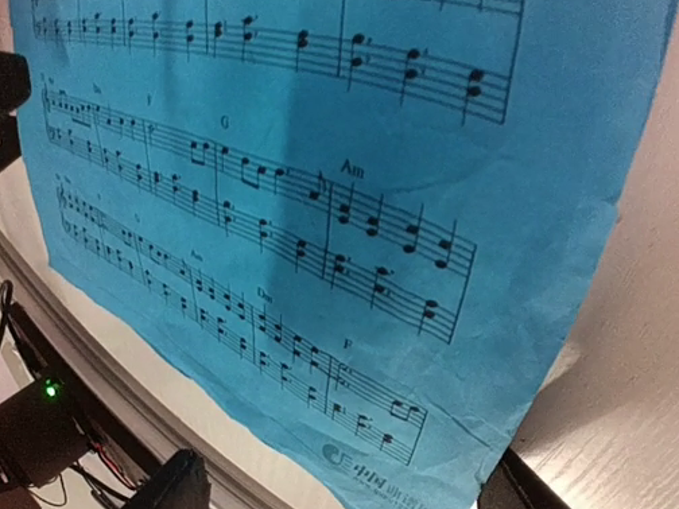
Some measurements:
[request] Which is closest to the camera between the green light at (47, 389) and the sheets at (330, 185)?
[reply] sheets
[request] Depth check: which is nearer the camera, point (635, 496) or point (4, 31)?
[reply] point (635, 496)
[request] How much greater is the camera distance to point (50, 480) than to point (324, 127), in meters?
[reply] 0.162
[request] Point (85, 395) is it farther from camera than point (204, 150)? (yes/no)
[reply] yes
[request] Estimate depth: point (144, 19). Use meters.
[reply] 0.094
